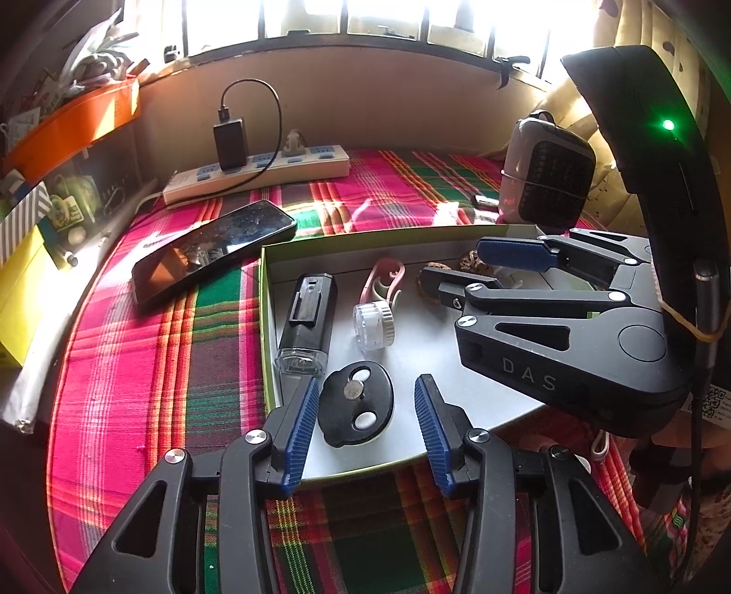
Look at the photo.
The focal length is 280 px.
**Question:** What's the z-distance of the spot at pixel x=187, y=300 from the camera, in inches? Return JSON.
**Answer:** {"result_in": 7.4}

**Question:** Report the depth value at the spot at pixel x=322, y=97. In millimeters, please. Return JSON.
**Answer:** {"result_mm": 370}

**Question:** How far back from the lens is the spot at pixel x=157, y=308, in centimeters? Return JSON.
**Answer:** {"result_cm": 18.0}

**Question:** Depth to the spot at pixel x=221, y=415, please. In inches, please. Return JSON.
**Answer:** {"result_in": 5.4}

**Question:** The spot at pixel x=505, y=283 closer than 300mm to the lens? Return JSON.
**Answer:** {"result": true}

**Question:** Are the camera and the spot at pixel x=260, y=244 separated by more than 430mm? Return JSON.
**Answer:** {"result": false}

